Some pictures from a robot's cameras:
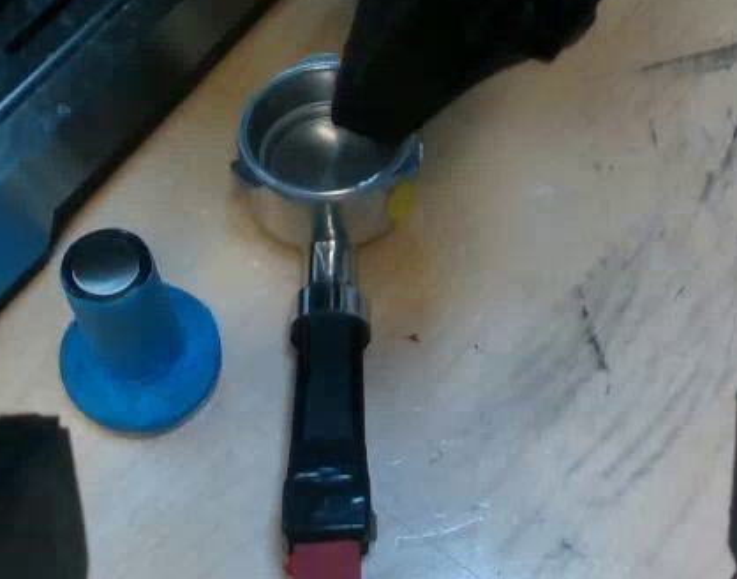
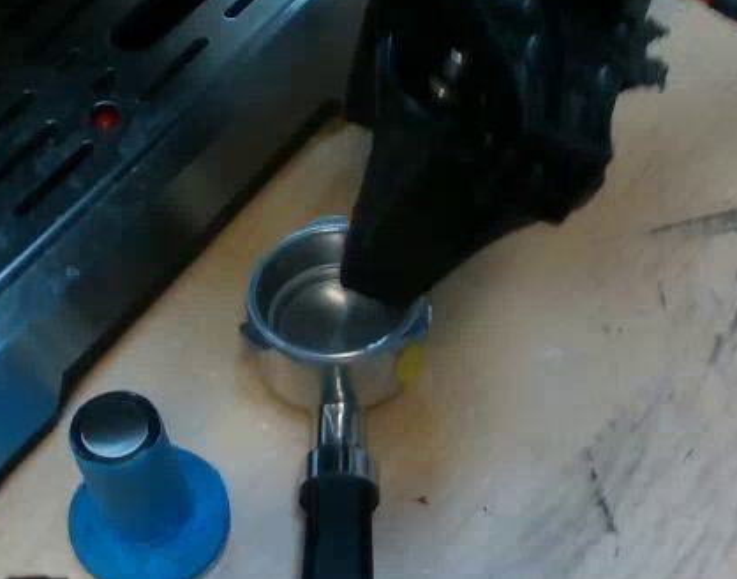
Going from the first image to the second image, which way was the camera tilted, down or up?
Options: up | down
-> up
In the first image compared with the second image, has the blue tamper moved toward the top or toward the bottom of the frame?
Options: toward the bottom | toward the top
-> toward the top
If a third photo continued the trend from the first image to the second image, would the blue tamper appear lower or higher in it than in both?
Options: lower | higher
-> lower
